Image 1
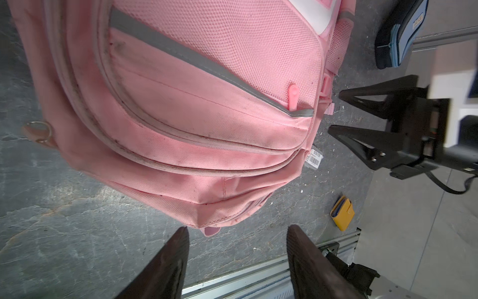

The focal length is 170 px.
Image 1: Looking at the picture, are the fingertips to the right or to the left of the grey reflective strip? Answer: right
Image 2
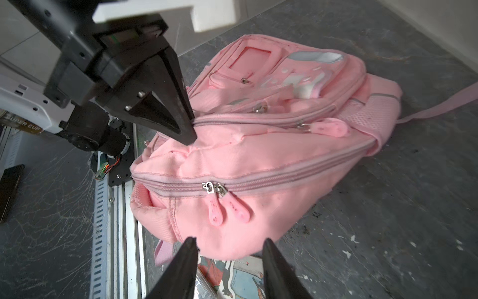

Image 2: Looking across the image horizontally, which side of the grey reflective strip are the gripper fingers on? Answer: left
